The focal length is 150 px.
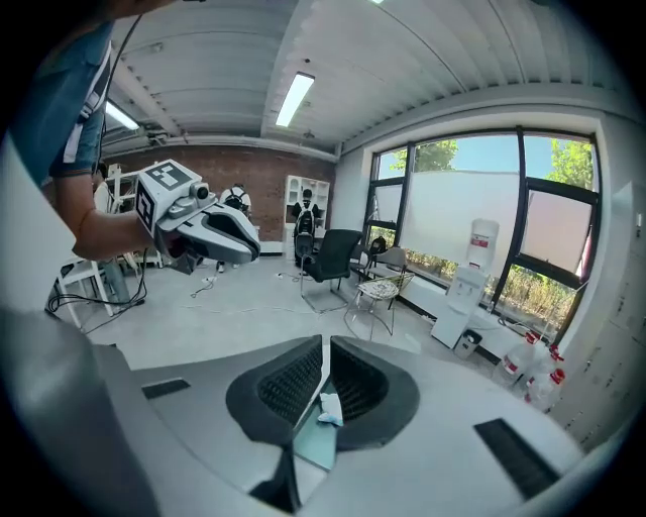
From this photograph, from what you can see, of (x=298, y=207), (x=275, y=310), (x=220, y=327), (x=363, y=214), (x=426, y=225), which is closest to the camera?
(x=220, y=327)

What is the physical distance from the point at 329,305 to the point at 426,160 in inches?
119.41

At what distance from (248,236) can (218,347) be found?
5.203 ft

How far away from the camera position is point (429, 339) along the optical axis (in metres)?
1.526

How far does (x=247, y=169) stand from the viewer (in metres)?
3.299

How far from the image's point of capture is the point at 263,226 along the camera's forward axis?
3905 millimetres

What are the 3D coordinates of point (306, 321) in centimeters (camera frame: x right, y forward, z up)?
(-22.0, 176.2, -76.3)

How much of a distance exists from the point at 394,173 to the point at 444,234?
1.712m

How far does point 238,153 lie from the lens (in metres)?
3.080

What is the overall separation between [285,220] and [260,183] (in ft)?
3.865

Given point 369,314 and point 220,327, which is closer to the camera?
point 220,327

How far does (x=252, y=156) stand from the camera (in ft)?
10.631

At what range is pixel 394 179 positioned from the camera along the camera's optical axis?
9.223ft

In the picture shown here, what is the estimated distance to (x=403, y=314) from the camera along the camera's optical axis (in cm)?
203.8

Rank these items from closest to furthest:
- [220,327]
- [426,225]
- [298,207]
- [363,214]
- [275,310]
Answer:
[220,327]
[275,310]
[426,225]
[298,207]
[363,214]

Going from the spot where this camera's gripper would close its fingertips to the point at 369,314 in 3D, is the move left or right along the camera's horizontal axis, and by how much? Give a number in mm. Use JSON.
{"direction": "right", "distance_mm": 642}

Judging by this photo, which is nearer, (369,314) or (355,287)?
(369,314)

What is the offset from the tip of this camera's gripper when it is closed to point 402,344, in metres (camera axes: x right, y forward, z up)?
(0.883, 1.365, -0.916)

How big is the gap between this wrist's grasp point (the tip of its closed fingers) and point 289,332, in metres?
1.671

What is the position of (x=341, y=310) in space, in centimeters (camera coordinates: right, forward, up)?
(24.2, 206.0, -72.5)

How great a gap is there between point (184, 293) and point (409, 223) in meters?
4.068

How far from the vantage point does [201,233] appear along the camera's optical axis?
0.158 meters

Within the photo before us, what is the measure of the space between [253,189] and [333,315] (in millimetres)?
3571

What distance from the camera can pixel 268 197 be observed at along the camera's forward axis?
12.243 feet

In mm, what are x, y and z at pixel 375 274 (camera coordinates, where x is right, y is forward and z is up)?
(780, 2226, -232)

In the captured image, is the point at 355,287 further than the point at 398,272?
Yes

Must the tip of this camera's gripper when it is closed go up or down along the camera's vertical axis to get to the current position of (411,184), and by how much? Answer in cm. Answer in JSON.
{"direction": "up", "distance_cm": 148.8}
